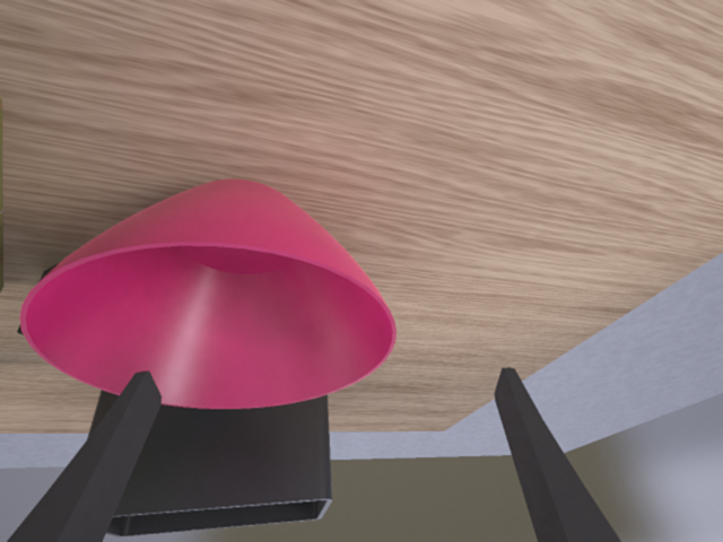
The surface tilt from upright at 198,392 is 18°.
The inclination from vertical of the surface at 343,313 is 29°.
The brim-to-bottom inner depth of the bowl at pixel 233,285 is 2.5 in.
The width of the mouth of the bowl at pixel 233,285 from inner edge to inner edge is 5.2 in.
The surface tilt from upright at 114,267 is 30°.
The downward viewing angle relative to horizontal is 36°.
